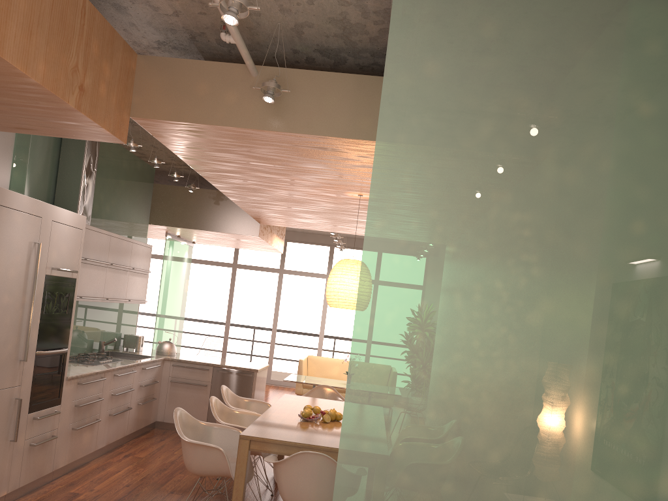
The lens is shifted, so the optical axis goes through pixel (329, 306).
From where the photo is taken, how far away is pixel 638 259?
238cm

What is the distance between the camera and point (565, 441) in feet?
7.85

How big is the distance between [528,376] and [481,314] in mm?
322

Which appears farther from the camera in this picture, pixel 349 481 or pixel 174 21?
pixel 174 21

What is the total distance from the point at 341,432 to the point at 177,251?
7.51 m

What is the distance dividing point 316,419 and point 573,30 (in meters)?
3.26

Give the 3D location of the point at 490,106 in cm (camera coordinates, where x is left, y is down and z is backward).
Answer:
(-68, -85, -244)

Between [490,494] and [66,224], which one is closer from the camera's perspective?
[490,494]

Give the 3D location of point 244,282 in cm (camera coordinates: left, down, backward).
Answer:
(184, -52, -1237)

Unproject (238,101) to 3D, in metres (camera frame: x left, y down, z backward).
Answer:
(0.57, -1.28, -3.59)

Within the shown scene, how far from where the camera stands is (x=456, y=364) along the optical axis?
2.43 meters

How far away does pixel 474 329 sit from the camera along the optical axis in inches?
95.5

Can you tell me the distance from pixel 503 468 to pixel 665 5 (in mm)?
2038

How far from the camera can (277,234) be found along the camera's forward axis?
9.29 metres

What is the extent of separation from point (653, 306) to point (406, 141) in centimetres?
124

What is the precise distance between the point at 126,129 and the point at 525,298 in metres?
2.64

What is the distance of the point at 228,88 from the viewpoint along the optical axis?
11.8ft

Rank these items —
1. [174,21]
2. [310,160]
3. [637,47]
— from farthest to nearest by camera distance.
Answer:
[310,160], [174,21], [637,47]

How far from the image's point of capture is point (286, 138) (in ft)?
12.1

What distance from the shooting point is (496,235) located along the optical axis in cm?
243

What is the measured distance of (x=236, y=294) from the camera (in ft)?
40.6

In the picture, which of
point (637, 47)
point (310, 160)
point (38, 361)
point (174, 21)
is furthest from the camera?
point (38, 361)

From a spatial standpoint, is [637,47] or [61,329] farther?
[61,329]
